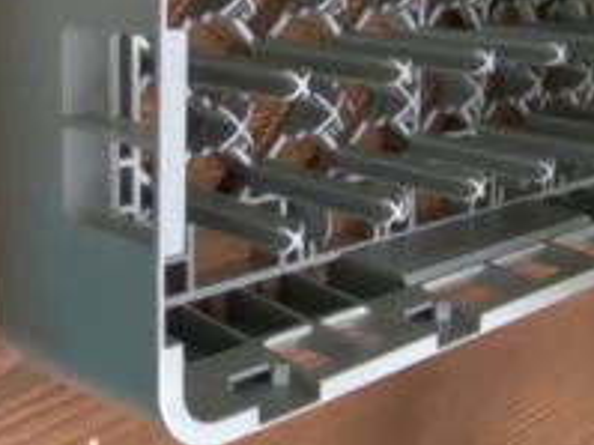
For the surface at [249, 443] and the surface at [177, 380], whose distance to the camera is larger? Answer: surface at [249, 443]
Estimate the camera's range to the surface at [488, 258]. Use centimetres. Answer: 47.7
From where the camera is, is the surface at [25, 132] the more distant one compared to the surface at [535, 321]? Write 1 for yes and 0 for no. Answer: 0
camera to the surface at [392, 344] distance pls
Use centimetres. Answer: 37.8
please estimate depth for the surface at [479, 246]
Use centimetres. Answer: 48.1
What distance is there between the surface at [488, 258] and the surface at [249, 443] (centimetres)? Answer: 14.7
